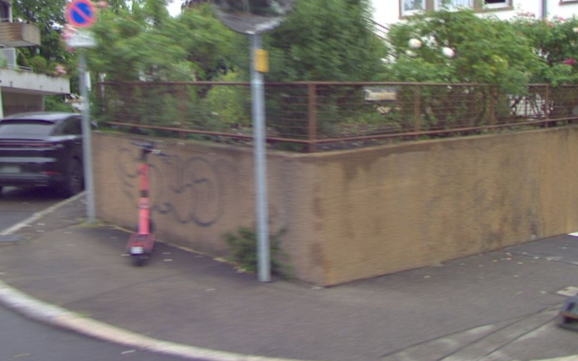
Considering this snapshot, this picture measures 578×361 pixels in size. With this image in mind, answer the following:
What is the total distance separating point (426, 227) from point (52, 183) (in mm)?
6975

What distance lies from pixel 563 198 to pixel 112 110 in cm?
747

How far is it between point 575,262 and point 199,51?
18.0 ft

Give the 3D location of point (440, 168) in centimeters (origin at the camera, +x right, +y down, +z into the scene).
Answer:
(175, -15, 765)

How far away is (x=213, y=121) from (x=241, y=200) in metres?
1.81

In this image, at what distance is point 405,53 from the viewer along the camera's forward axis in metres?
8.37

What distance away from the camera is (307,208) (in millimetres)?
6085

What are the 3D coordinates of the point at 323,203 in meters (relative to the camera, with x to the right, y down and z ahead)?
(0.30, 0.21, 5.97)

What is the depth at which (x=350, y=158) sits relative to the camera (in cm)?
625

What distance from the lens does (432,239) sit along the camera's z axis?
7623 millimetres

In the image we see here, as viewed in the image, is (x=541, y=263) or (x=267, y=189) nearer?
(x=267, y=189)

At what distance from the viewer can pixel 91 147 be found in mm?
8510

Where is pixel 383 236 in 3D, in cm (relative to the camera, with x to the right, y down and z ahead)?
(97, 56, 677)

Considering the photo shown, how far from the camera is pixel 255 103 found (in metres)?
6.67

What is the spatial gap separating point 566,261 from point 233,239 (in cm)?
450

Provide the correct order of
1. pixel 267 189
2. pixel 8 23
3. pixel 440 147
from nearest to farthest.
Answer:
1. pixel 267 189
2. pixel 440 147
3. pixel 8 23

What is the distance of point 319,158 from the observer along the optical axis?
19.5ft

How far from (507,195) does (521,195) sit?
21.1 inches

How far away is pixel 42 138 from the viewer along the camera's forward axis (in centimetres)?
1074

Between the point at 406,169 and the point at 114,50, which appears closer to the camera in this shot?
the point at 406,169

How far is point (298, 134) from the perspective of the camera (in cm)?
680

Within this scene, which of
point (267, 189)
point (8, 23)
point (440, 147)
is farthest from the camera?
point (8, 23)
